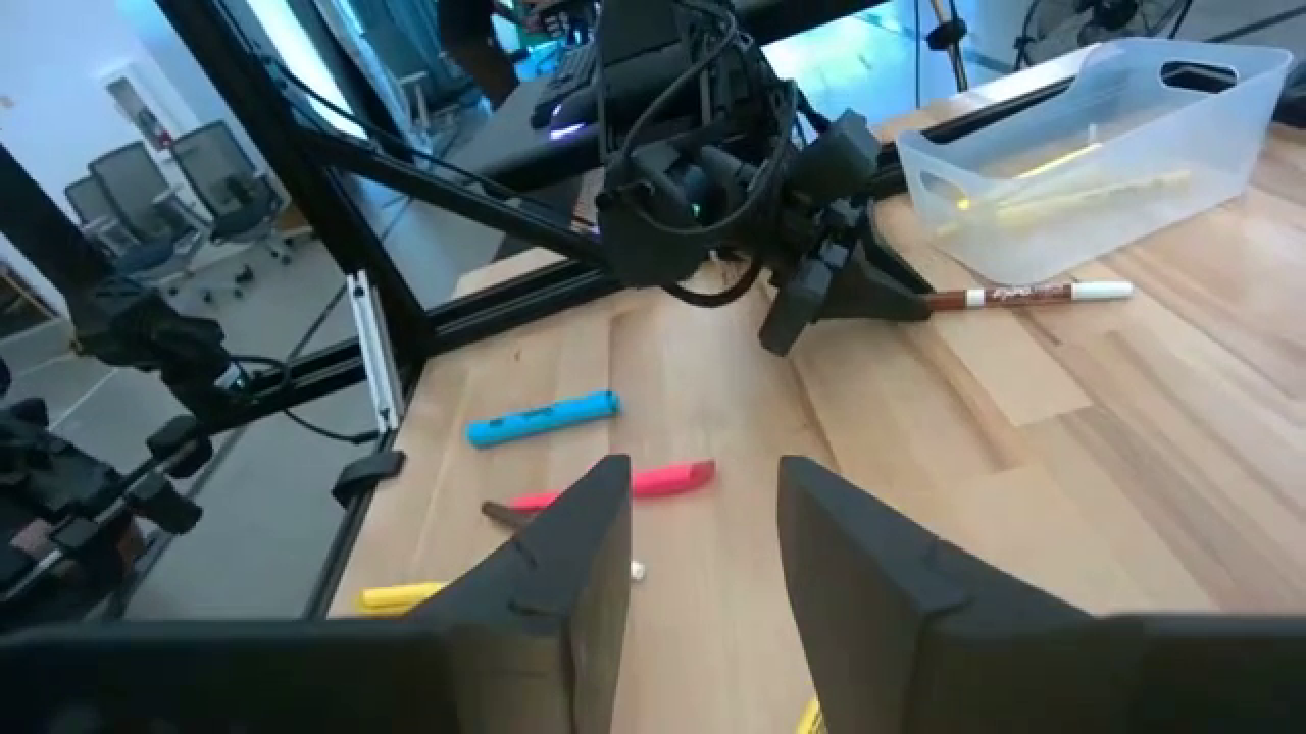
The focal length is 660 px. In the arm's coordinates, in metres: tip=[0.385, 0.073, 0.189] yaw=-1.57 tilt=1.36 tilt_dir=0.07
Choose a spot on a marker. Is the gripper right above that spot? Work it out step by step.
Marker: pixel (1011, 296)
Where the gripper would land: below the picture
Error right in the picture ≈ 0.169 m
Error up in the picture ≈ 0.294 m
Picture right, in the arm's axes = (cos(yaw), sin(yaw)) = (cos(-1.57), sin(-1.57)) = (0.001, -1.000)
Picture up, in the arm's axes = (-sin(yaw), cos(yaw)) = (1.000, 0.001)
Move = error right × picture right + error up × picture up = 0.169 × (0.001, -1.000) + 0.294 × (1.000, 0.001) = (0.294, -0.169) m
Goal = tip + move = (0.385, 0.073) + (0.294, -0.169) = (0.679, -0.096) m
Distance to move = √(0.294² + (-0.169)²) = 0.339 m
Lined up (within 0.02 m)? 0.339 ≥ 0.02, so no
